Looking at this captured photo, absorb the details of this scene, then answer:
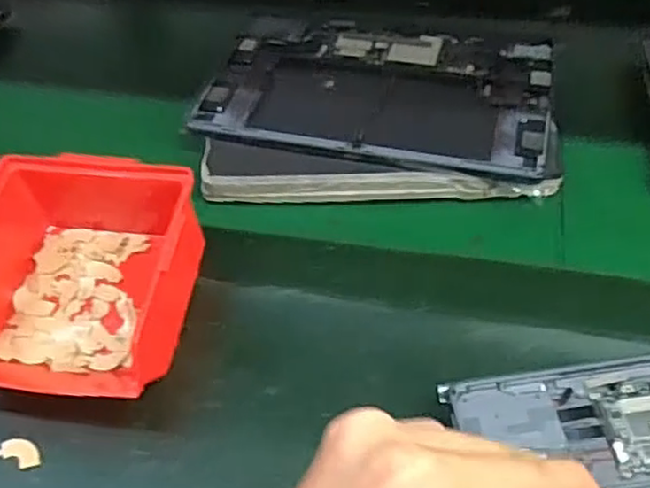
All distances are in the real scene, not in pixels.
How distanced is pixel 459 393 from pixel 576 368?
0.065 meters

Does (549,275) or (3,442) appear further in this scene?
(549,275)

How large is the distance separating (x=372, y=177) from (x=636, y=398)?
0.216 metres

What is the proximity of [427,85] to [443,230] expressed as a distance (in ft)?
0.433

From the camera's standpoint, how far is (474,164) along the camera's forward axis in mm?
462

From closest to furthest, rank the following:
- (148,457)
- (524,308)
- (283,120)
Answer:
(148,457) → (524,308) → (283,120)

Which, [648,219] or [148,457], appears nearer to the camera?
[148,457]

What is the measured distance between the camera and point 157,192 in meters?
0.426

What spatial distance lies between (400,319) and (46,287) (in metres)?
0.220

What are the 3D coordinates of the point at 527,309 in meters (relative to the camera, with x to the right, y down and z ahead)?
(0.120, 0.039, 0.408)

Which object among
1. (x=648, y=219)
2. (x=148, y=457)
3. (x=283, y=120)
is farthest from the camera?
(x=283, y=120)

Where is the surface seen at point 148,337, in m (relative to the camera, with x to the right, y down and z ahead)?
(-0.090, 0.048, 0.353)

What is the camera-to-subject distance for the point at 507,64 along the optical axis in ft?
1.740

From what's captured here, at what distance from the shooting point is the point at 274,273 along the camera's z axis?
0.435 metres

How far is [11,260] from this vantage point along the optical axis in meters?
0.426

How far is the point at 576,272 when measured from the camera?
16.65 inches

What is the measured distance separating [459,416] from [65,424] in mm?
215

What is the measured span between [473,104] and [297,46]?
15.3cm

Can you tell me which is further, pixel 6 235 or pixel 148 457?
pixel 6 235

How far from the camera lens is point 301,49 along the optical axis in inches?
21.96

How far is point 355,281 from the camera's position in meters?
0.433

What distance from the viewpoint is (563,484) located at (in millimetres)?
226

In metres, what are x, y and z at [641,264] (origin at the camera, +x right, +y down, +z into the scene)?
(0.199, 0.013, 0.433)
